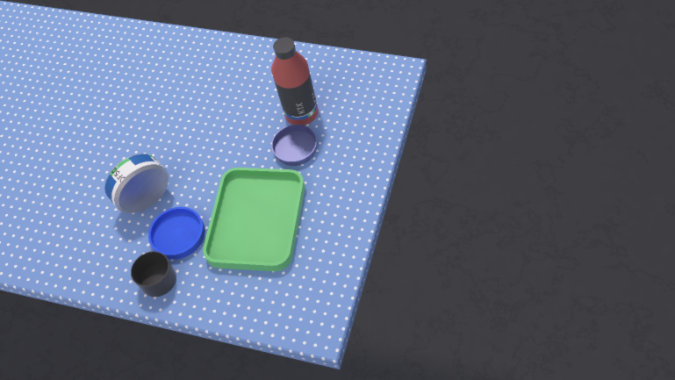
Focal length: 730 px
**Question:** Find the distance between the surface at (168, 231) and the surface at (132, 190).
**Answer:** Approx. 75mm

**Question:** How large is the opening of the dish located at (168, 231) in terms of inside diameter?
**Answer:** Approx. 71mm

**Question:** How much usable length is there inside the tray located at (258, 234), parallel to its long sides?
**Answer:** Approx. 145mm

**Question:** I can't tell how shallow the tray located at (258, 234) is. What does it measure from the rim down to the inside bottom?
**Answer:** Approx. 13mm

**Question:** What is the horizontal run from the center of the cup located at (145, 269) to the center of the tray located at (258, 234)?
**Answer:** Approx. 155mm

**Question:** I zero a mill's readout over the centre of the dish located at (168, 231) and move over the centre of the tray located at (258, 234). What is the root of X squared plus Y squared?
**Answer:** Approx. 113mm

